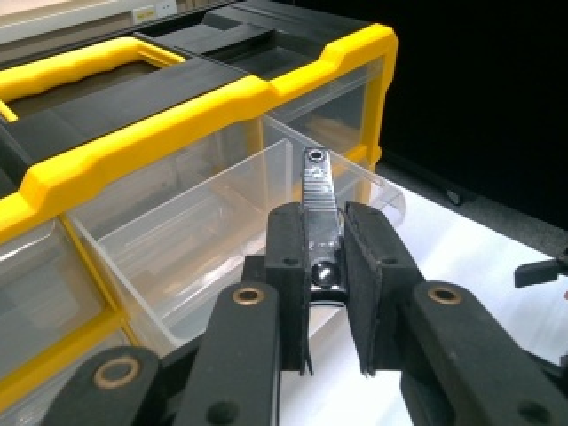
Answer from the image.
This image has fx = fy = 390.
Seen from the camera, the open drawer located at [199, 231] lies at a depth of 20.6 cm.
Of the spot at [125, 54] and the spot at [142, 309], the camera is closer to the spot at [142, 309].
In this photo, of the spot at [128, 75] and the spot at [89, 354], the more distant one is the spot at [128, 75].
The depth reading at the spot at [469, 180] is 121.6 cm.
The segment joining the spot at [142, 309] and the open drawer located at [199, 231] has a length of 7.2 cm.
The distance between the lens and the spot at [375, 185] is 18.8 cm.
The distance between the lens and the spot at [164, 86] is 21.8 cm.
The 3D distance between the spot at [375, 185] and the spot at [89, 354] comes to 18.7 cm.
